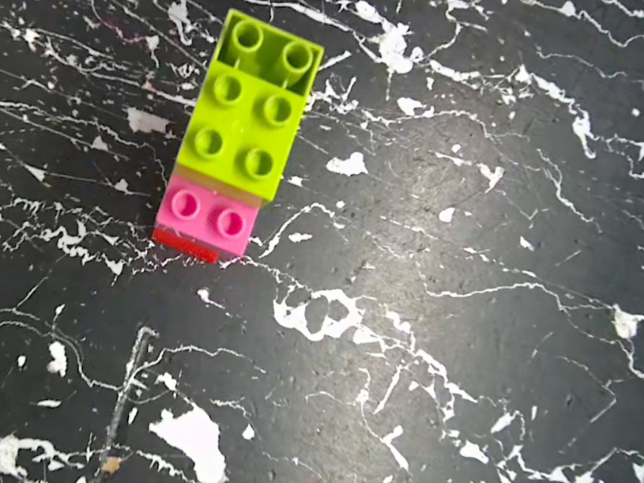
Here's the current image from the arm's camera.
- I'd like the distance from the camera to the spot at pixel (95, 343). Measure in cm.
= 22.9
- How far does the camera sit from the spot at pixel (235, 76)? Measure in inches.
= 6.2
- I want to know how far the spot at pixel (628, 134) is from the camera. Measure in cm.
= 32.5
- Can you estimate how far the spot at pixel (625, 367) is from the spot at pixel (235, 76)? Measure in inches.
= 10.0
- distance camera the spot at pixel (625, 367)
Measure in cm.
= 31.6
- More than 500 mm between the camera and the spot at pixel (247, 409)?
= No.
